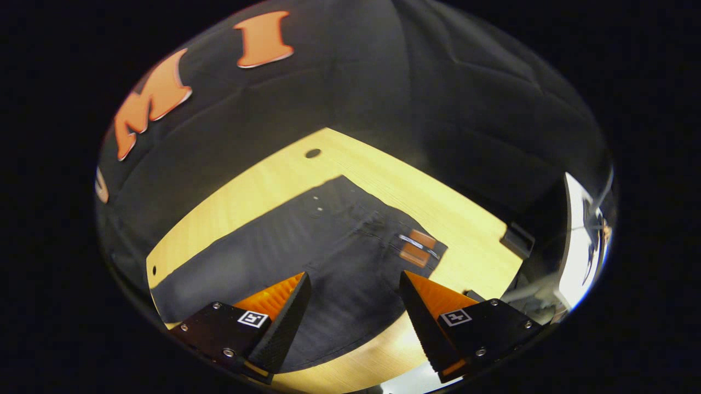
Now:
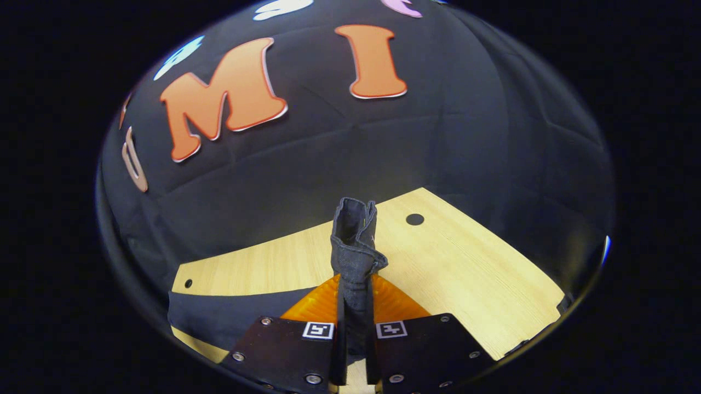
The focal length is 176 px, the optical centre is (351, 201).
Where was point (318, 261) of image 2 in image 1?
[232, 208]
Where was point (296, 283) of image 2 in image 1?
[217, 233]
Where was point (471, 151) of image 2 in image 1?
[368, 93]
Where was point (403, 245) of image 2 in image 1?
[299, 180]
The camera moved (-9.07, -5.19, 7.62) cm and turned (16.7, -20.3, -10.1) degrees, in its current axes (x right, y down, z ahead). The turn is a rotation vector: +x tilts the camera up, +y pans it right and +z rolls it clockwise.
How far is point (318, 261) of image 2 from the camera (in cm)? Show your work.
Same point in image 1: (232, 208)
Lens distortion: too large to triangulate
Depth by eye: about 38.4 cm
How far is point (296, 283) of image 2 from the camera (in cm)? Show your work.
Same point in image 1: (217, 233)
Lens distortion: too large to triangulate
Depth by eye: about 33.7 cm
